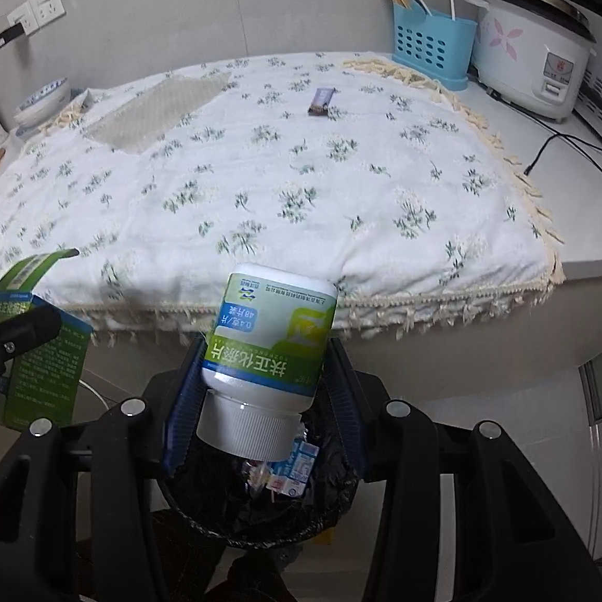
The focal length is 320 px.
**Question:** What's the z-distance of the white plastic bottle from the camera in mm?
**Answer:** 103mm

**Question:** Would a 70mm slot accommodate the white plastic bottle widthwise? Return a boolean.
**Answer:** True

